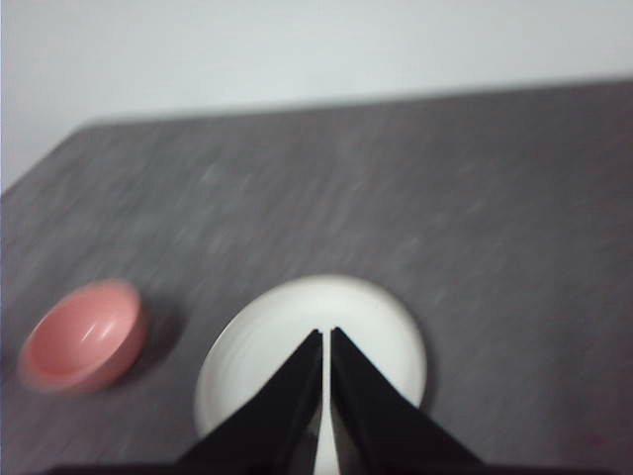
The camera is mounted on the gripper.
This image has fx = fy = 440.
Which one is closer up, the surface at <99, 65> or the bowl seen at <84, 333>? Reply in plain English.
Of the surface at <99, 65> and the bowl seen at <84, 333>, nearest the camera position is the bowl seen at <84, 333>.
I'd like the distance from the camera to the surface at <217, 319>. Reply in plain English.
Seen from the camera, the surface at <217, 319> lies at a depth of 0.492 meters.
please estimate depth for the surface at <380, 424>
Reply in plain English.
From the lens, the surface at <380, 424> is about 0.076 meters away.
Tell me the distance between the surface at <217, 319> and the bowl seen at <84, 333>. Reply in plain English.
The vector from the surface at <217, 319> to the bowl seen at <84, 333> has a length of 0.149 meters.
